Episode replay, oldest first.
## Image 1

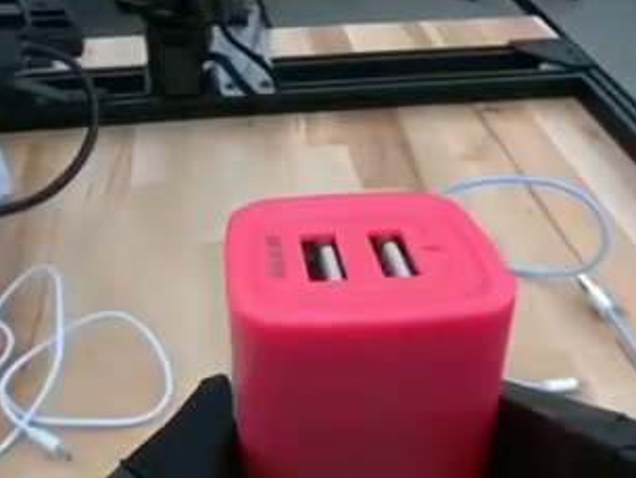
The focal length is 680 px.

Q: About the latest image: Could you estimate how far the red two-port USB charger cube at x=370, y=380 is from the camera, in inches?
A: 3.0
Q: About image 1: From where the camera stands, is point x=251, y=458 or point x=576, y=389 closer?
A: point x=251, y=458
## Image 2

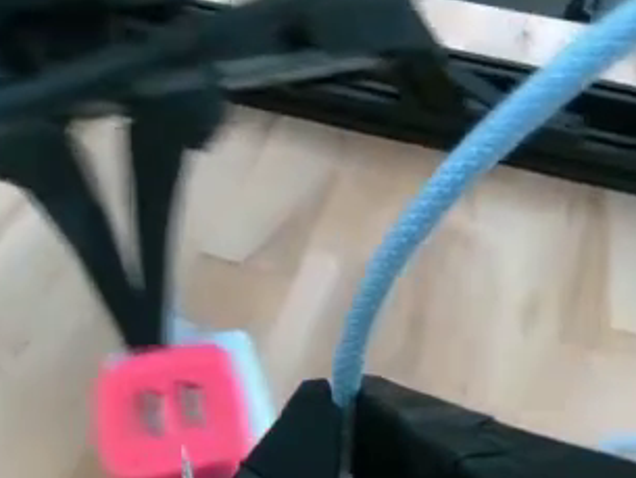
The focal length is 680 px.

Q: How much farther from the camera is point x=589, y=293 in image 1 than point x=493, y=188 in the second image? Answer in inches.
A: 4.5
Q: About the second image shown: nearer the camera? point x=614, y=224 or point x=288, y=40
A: point x=288, y=40
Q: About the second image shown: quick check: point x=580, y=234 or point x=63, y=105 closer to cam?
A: point x=63, y=105
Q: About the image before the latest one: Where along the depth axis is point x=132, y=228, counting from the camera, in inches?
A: 19.1
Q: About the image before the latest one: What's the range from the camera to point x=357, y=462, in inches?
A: 3.2
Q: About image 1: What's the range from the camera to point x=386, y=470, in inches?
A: 3.3
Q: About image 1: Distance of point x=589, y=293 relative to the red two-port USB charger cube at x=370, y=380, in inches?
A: 16.0
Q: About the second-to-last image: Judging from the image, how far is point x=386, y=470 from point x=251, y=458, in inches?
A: 0.7
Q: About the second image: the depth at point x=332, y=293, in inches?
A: 10.9
